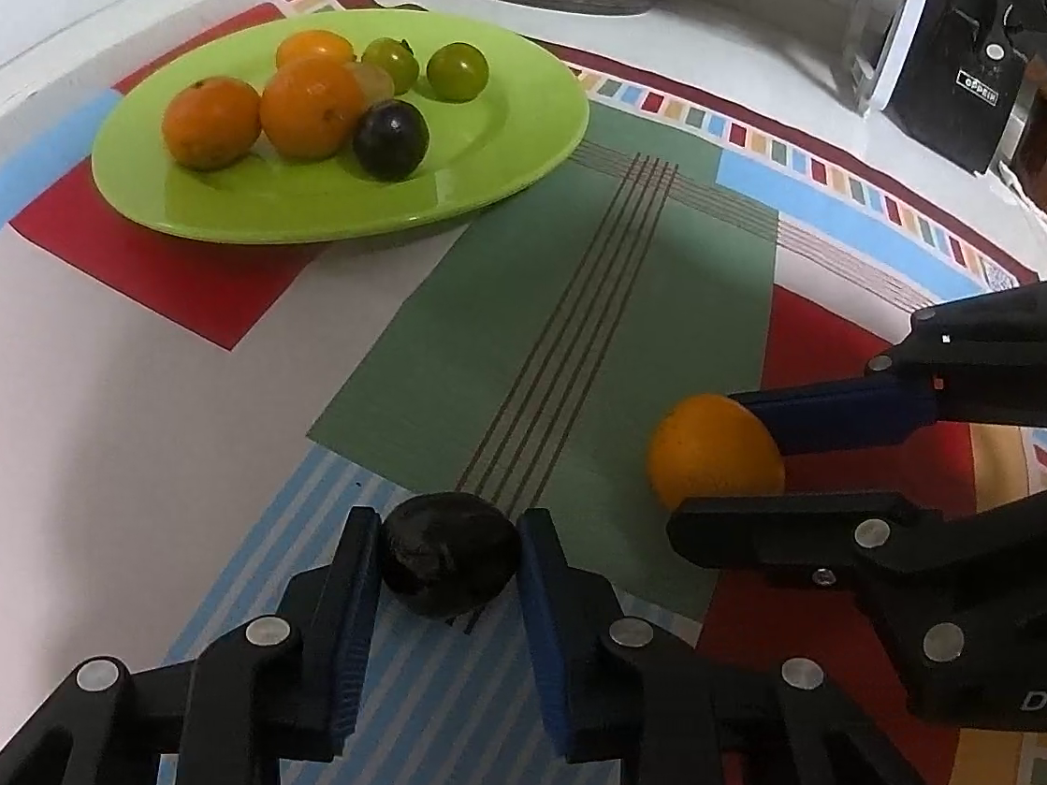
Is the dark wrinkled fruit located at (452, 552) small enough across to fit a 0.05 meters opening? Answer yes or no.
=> Yes.
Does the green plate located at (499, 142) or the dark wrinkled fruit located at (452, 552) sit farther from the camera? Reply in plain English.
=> The green plate is further away.
